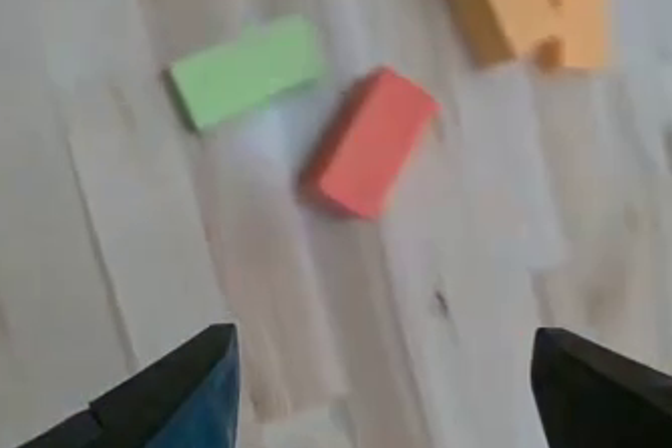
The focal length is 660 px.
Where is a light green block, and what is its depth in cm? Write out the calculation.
Pixel: (248, 73)
Edges: (233, 40), (264, 105)
Span in pixels = sqrt((264 - 233)**2 + (105 - 40)**2) = 72 px
Physical span ~ 2.9 cm
Distance from the camera = focal length * physical span / span in pixels = 660 * 2.9 / 72 = 26.6 cm
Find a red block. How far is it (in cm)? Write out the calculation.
Pixel: (371, 139)
Edges: (332, 211), (405, 79)
Span in pixels = sqrt((405 - 332)**2 + (211 - 79)**2) = 151 px
Physical span ~ 6.3 cm
Distance from the camera = focal length * physical span / span in pixels = 660 * 6.3 / 151 = 27.5 cm
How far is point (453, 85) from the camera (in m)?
0.314
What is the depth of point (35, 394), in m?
0.272
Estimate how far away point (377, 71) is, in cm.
27.6
